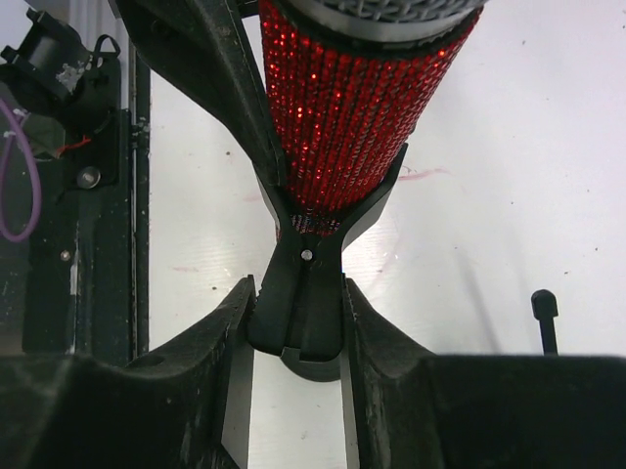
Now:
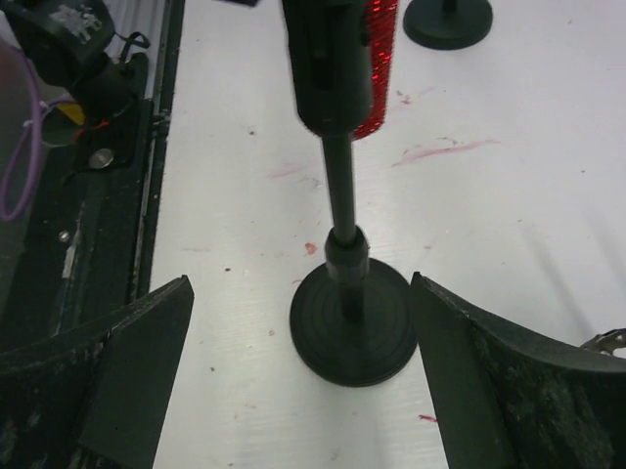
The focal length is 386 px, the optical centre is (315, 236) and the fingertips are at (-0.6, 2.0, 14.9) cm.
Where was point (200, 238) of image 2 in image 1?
[188, 258]
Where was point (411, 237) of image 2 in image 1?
[367, 262]
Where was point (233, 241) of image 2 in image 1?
[217, 262]
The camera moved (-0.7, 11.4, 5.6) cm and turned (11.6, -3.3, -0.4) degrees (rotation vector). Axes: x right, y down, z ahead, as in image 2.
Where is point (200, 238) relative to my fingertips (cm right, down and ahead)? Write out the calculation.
Same point in image 1: (188, 258)
Lens distortion: small
Corrected for the turn = (188, 258) rotated by (-11.6, 3.3, 0.4) degrees = (208, 337)
Parallax in y = 337 - 238 = 99 px
Pixels from centre = 337 - 236 = 101 px
Depth = (focal length * move down - pixels from centre * move ahead) / parallax = (386 * 11.4 - 101 * 5.6) / 99 = (4400.4 - 565.6) / 99 = 3834.8 / 99 = 38.7 cm
Right of the camera: about -11.7 cm
Down from the camera: about 0.2 cm
From the fingertips = (right, down, depth) - fingertips = (-11.7, 0.2, 38.7) - (-0.6, 2.0, 14.9) = (-11.1, -1.8, 23.8) cm
Would the fingertips close on that exact spot? no
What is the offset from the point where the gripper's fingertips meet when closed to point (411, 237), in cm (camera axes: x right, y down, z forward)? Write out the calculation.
Same point in image 1: (367, 262)
Lens distortion: small
Corrected for the turn = (367, 262) rotated by (-11.6, 3.3, 0.4) degrees = (392, 344)
Parallax in y = 344 - 237 = 107 px
Pixels from centre = 344 - 236 = 108 px
Depth = (focal length * move down - pixels from centre * move ahead) / parallax = (386 * 11.4 - 108 * 5.6) / 107 = (4400.4 - 604.8) / 107 = 3795.6 / 107 = 35.5 cm
Right of the camera = (x - centre x) * depth / focal length = (411 - 315) * 35.5 / 386 = 8.8 cm
Down from the camera = (y - centre y) * depth / focal length = (237 - 236) * 35.5 / 386 = 0.1 cm
From the fingertips = (right, down, depth) - fingertips = (8.8, 0.1, 35.5) - (-0.6, 2.0, 14.9) = (9.4, -1.9, 20.6) cm
Would the fingertips close on that exact spot? no
